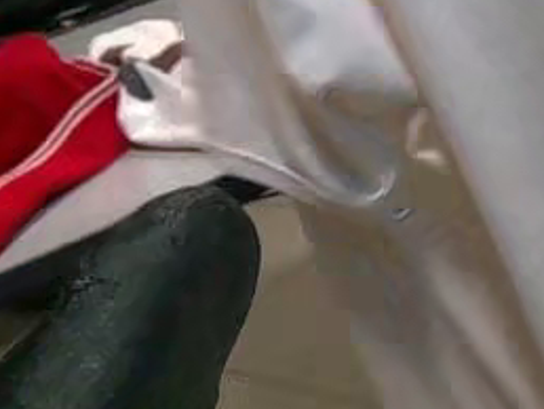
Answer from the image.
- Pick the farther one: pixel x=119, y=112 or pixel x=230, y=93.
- Pixel x=119, y=112
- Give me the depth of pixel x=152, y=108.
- 0.558 metres
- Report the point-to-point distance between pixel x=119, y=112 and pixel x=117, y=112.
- 0.003 metres
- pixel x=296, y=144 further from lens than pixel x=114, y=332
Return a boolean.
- True
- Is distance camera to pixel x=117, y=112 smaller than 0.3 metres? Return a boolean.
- False
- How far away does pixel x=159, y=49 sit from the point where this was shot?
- 0.601 metres
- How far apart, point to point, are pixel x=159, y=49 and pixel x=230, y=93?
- 0.195 metres
